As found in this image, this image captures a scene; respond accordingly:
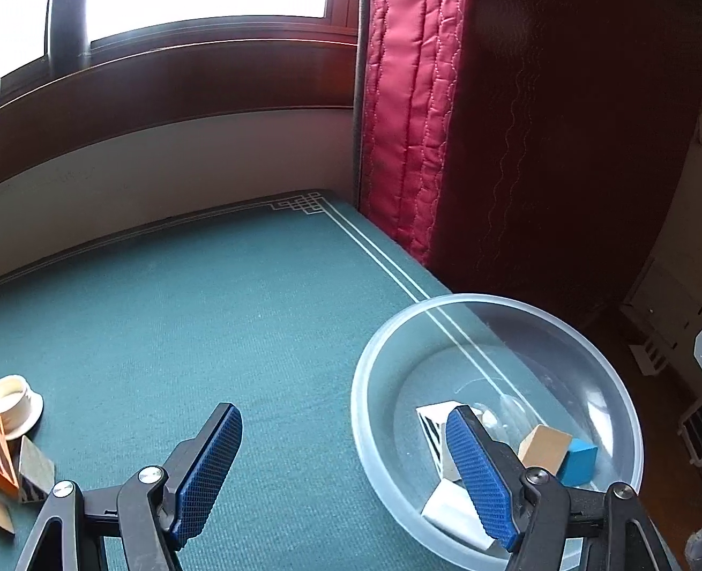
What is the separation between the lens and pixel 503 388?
0.764 ft

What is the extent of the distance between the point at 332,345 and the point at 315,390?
0.05 m

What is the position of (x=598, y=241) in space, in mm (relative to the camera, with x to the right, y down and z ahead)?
(520, -108, 548)

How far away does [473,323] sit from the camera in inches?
11.16

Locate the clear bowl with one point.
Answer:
[610,385]

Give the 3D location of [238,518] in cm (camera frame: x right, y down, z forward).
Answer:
(-6.4, 13.0, 14.4)

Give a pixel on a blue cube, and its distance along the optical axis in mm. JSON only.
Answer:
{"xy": [580, 460], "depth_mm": 162}

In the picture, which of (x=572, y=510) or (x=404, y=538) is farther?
(x=404, y=538)

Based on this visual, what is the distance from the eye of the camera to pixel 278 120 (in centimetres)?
44.4

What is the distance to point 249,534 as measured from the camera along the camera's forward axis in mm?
137

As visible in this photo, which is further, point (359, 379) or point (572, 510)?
point (359, 379)

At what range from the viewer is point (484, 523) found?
67 millimetres

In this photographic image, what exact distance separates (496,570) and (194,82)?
0.56 meters

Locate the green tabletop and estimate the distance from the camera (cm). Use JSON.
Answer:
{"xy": [181, 321], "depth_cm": 27.1}

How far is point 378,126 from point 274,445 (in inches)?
14.48

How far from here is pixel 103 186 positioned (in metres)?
0.36

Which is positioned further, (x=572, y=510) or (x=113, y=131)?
(x=113, y=131)

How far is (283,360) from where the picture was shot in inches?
9.70

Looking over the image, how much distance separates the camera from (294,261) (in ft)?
1.19

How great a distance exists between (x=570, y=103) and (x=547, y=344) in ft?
0.98
